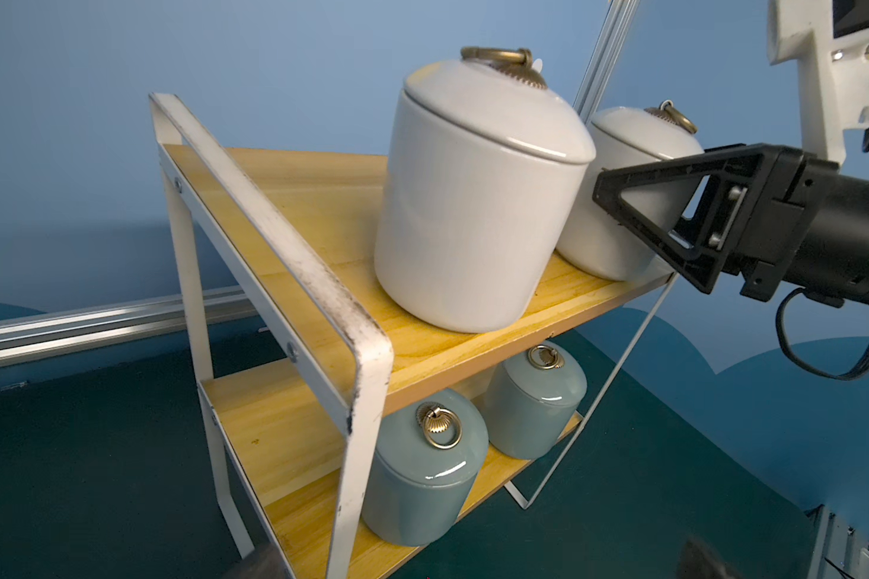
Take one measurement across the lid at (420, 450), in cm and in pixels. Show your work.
True size ≈ 6.2 cm
Opposite edges: (387, 466), (482, 421)
Apparent size = √((482 − 387)² + (466 − 421)²) = 105 px
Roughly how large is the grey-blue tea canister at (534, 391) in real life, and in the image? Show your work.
True size ≈ 9.6 cm
Opposite edges: (499, 449), (561, 347)
Apparent size = √((561 − 499)² + (449 − 347)²) = 119 px
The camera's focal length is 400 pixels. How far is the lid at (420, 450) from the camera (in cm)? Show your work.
Depth = focal length × true size / apparent size = 400 × 6.2 / 105 = 23.6 cm
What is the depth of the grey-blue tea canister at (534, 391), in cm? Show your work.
Depth = focal length × true size / apparent size = 400 × 9.6 / 119 = 32.3 cm
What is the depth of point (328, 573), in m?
0.178
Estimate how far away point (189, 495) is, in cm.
38.6
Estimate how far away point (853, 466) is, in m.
0.639
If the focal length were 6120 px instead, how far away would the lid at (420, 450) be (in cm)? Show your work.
Depth = focal length × true size / apparent size = 6120 × 6.2 / 105 = 361.4 cm
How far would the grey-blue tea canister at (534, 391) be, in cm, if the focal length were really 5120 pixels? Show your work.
Depth = focal length × true size / apparent size = 5120 × 9.6 / 119 = 413.0 cm
